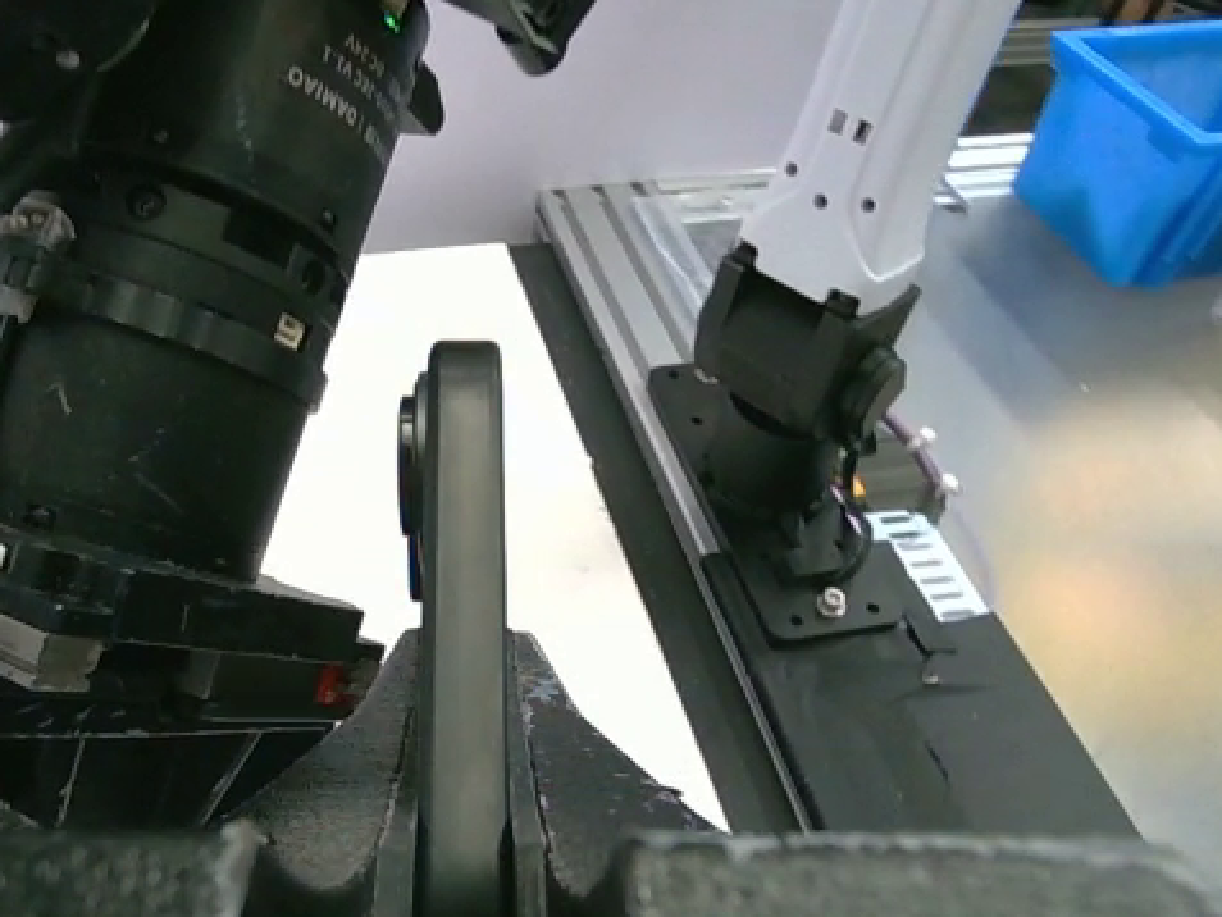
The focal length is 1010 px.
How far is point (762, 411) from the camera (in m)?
0.48
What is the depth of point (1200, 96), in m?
0.72
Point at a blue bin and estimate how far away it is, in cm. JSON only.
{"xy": [1161, 157], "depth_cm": 62.0}
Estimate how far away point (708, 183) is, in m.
0.74
